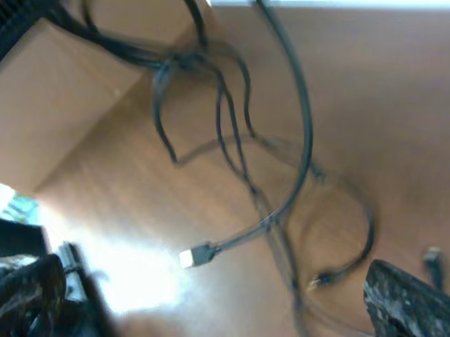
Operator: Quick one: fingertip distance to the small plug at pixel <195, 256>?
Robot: 15.6 in.
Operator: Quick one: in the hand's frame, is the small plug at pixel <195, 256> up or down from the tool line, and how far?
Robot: Down by 10.0 in.
